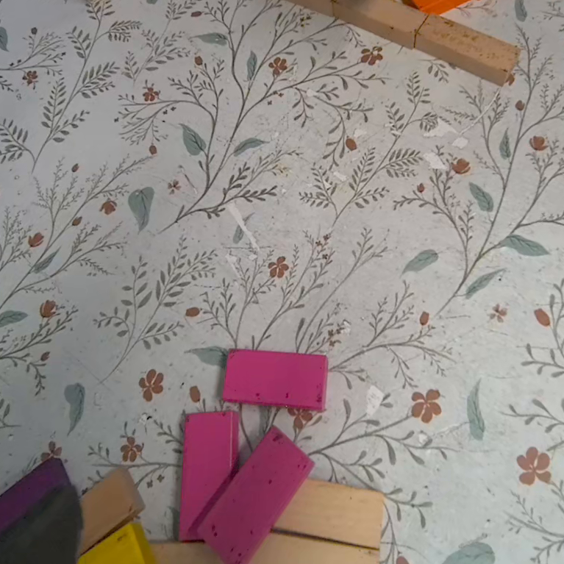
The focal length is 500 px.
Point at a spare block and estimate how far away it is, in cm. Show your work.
Location: (277, 379)
Edges: (224, 374), (326, 383)
Span in the image = sqrt((326 - 224)^2 + (383 - 374)^2) = 102 px
Real span ≈ 6.1 cm
Depth = focal length * real span / span in the image = 500 * 6.1 / 102 = 29.9 cm
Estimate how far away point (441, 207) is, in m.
0.334
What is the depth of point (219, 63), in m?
0.406
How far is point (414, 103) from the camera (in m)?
0.371
